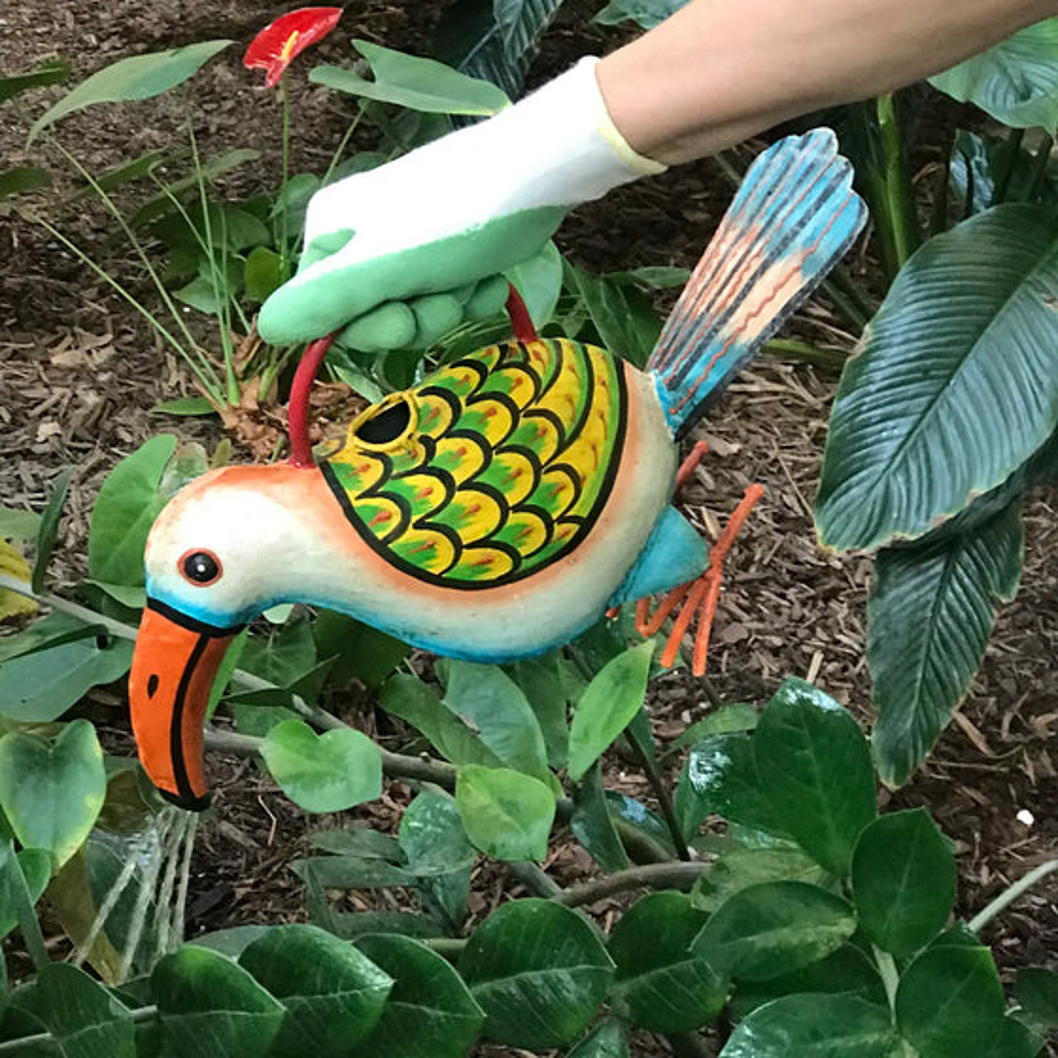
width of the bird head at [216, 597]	0.073 meters.
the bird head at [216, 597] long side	0.146 meters.
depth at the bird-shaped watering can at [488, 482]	0.914 meters.
